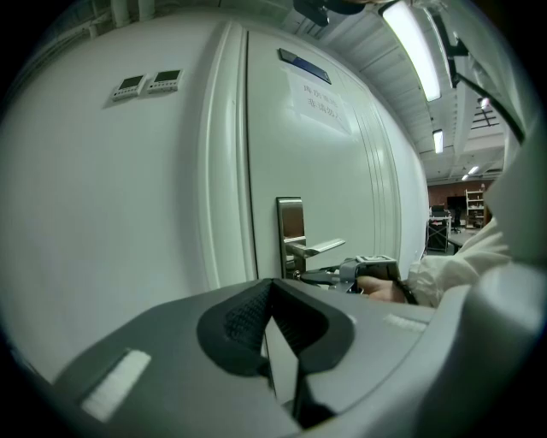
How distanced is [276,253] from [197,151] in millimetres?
268

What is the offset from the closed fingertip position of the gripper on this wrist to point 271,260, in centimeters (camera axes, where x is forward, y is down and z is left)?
(17.4, 4.0, 1.1)

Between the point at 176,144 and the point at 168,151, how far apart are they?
0.072 ft

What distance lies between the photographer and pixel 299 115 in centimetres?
31.9

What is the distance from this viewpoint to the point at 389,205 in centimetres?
57.4

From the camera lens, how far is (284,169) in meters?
0.296

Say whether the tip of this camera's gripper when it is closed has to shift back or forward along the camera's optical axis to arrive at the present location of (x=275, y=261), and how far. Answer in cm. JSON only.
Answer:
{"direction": "forward", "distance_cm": 17.8}

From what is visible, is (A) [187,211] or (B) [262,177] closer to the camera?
(A) [187,211]

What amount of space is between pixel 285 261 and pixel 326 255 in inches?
5.79

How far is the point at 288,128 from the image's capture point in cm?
30.2

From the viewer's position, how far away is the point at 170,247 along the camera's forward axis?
0.662ft

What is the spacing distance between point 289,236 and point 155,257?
0.281 m

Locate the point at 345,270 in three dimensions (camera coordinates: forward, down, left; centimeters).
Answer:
(19.5, 8.8, -12.5)

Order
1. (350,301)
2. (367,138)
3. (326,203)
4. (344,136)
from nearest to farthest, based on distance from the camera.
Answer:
(350,301), (326,203), (344,136), (367,138)

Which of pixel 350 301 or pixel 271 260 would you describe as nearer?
pixel 350 301

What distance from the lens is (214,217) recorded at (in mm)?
222

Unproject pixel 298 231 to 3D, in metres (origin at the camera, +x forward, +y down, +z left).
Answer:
(0.303, 0.029, -0.062)

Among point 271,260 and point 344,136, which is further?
point 344,136

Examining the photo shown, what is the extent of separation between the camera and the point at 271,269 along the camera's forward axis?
28.4cm

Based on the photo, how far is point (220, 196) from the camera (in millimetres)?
227

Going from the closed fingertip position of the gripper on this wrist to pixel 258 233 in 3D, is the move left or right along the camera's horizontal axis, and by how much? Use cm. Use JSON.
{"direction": "left", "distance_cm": 3.8}

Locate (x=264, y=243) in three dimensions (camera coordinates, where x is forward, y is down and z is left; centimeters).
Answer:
(27.7, 5.3, 1.7)

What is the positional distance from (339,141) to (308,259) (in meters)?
0.416

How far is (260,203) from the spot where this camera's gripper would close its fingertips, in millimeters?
188

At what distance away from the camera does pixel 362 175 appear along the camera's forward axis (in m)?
0.449

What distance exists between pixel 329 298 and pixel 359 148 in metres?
0.616

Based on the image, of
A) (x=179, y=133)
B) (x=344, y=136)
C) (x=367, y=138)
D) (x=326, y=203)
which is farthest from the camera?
(x=367, y=138)
